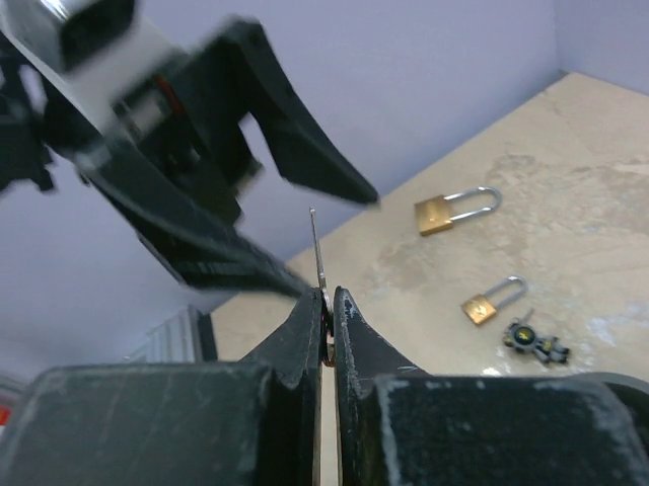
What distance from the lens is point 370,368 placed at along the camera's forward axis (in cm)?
7.6

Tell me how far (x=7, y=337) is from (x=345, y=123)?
0.608 meters

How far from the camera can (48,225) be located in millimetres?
527

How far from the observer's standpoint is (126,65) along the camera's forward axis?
0.182m

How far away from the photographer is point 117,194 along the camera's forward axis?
0.539 ft

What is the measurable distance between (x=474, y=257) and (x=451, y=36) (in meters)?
0.316

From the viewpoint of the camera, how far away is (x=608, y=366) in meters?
0.364

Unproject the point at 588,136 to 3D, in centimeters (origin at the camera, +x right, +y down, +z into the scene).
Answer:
(34.5, -15.3, 53.2)

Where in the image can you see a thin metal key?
(318, 253)

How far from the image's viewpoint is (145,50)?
0.188m

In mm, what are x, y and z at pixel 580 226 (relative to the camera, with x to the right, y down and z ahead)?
(288, -27, 459)

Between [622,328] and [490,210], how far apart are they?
21.1 cm

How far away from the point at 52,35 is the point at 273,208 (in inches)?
18.64

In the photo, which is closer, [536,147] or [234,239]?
[234,239]

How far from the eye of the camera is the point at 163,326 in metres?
0.688

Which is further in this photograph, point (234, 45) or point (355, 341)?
point (234, 45)

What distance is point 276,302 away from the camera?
608 millimetres

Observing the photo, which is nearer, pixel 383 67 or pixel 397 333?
pixel 397 333
